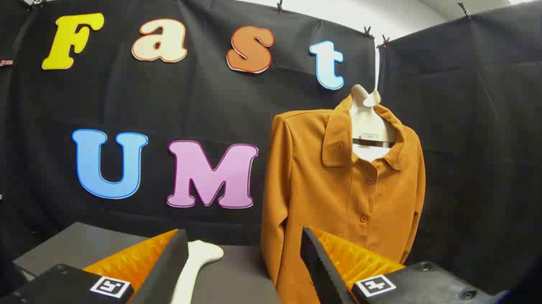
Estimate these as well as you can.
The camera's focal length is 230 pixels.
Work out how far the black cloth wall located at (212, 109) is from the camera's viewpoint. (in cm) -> From where the picture was taken, the black cloth wall located at (212, 109) is about 76.4 cm away.
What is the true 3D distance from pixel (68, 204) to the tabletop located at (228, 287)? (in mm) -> The distance from pixel (68, 204) to the tabletop located at (228, 287) is 687 mm.
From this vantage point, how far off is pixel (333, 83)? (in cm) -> Seen from the camera, pixel (333, 83) lies at a depth of 95.2 cm.
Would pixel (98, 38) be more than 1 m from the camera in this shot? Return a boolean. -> false
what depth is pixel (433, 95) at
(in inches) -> The distance from the camera to pixel (433, 95) is 34.4 in.
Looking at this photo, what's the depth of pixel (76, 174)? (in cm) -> In this image, the depth of pixel (76, 174) is roughly 59.2 cm.
